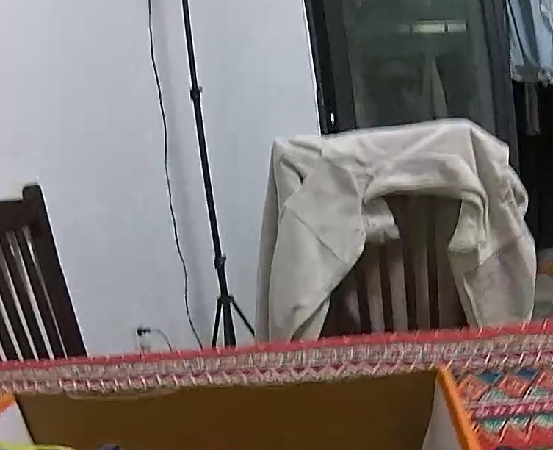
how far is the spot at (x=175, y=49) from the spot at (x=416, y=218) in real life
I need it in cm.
About 106.9 cm

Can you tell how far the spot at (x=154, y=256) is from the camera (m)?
About 1.731 m

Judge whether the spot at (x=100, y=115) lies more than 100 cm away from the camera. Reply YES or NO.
YES

